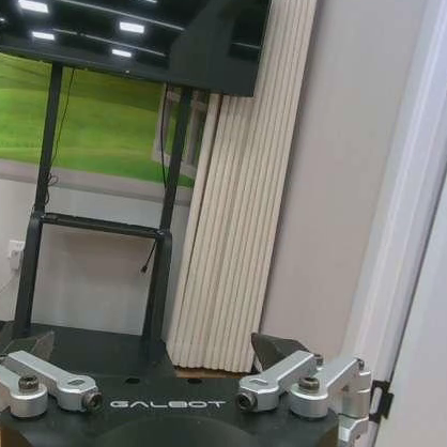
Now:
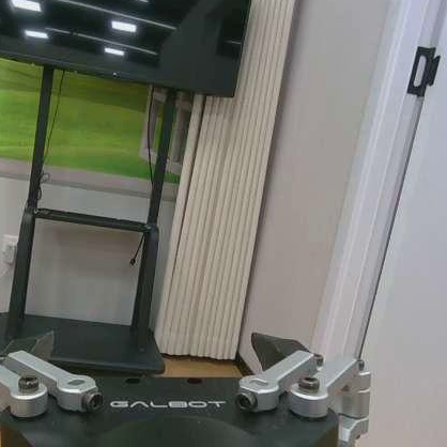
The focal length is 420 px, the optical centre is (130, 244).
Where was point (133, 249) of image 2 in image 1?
[144, 256]
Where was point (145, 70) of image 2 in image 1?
[160, 67]
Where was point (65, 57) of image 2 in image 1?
[75, 54]
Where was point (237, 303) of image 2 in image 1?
[254, 313]
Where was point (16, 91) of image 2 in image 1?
[24, 90]
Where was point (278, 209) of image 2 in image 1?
[299, 214]
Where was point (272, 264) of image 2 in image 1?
[291, 273]
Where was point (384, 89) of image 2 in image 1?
[423, 86]
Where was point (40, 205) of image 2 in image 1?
[47, 209]
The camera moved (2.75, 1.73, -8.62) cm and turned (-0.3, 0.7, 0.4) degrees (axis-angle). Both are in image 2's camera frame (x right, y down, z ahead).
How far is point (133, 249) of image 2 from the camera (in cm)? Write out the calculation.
In image 1: (144, 256)
Lens distortion: small
Without the rotation = (144, 256) rotated by (0.3, -0.7, -0.4) degrees = (139, 254)
Shift in x = 139 - 133 = 6 px, too small to triangulate
Depth by eye ≈ 195.9 cm
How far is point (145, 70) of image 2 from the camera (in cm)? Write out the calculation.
In image 1: (160, 67)
Lens distortion: small
Without the rotation = (160, 67) rotated by (0.3, -0.7, -0.4) degrees = (154, 64)
Shift in x = 154 - 145 = 9 px, too small to triangulate
Depth by eye ≈ 159.3 cm
